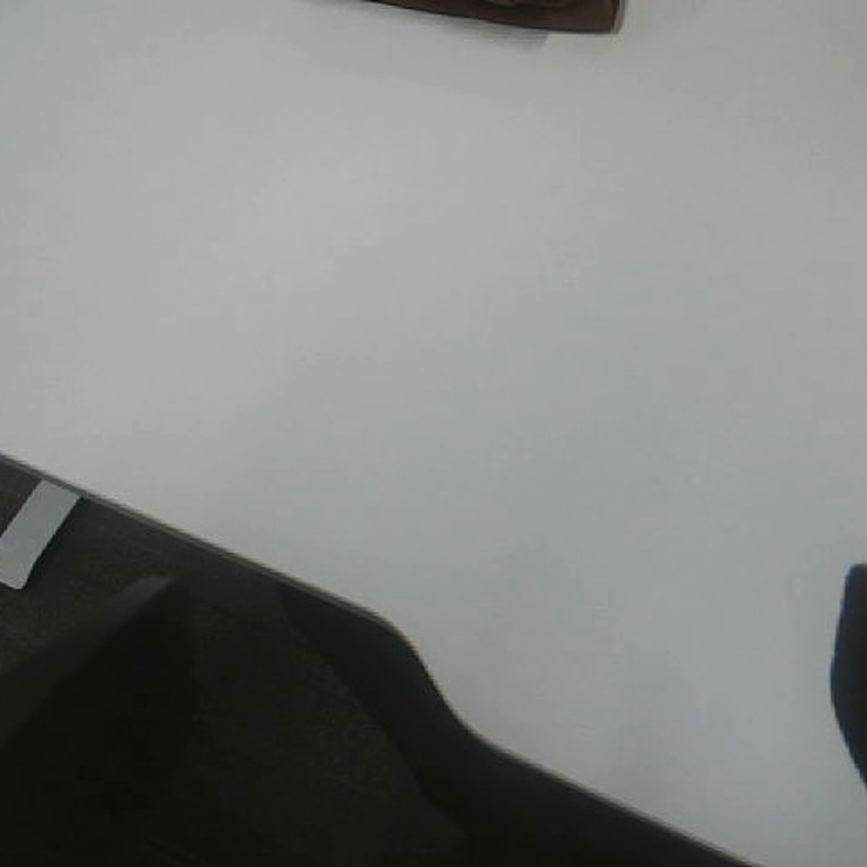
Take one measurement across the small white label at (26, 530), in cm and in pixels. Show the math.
Real span ≈ 6.3 cm
Edges: (10, 521), (47, 544)
Span in the image = √((47 - 10)² + (544 - 521)²) = 44 px
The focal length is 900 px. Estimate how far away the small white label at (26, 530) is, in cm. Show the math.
Depth = focal length · real span / span in the image = 900 · 6.3 / 44 = 128.9 cm
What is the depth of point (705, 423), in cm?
37.6
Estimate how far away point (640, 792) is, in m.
0.314
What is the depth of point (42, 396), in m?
0.392
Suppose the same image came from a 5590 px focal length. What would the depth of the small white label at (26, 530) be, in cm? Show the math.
Depth = focal length · real span / span in the image = 5590 · 6.3 / 44 = 800.4 cm
